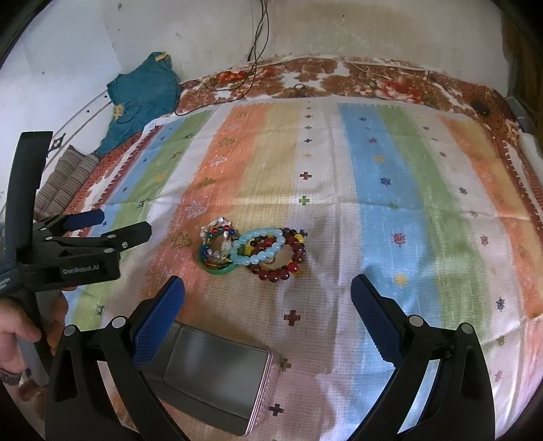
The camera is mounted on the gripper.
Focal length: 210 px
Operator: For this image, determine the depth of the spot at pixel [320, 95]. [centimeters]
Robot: 56.8 cm or so.
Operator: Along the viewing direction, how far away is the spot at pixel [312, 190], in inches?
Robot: Close to 13.0 in.
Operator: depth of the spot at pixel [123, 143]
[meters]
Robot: Looks like 0.665 m.
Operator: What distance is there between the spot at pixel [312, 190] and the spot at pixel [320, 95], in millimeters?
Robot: Somewhere around 435 mm.
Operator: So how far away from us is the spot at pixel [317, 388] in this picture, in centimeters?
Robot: 16.4 cm or so.
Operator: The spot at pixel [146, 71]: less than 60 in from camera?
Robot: yes
